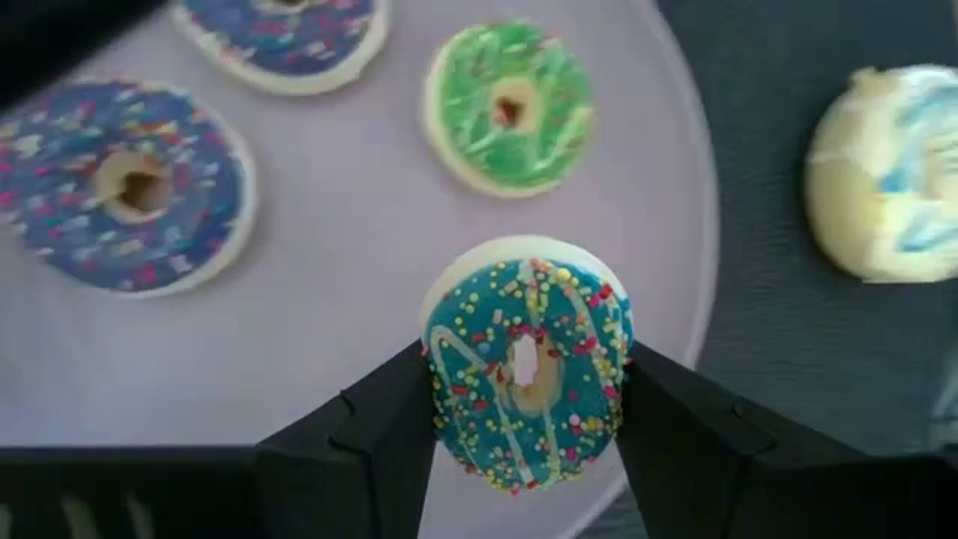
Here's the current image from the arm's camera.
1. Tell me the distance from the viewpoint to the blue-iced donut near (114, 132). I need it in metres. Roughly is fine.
0.11 m.
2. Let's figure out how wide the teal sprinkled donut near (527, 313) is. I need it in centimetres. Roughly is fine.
4 cm.
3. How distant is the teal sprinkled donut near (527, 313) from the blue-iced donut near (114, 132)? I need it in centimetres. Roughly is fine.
10 cm.
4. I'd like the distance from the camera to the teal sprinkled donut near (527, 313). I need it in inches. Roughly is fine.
3 in.
